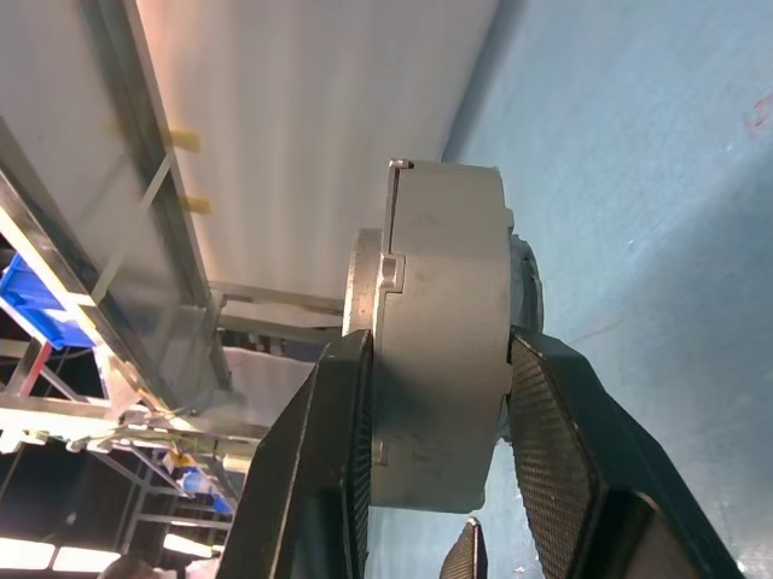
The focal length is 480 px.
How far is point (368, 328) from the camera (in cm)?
9.9
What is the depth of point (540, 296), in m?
0.107
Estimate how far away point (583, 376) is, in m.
0.073
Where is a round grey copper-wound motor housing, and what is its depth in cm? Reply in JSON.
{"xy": [428, 284], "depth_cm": 9.1}
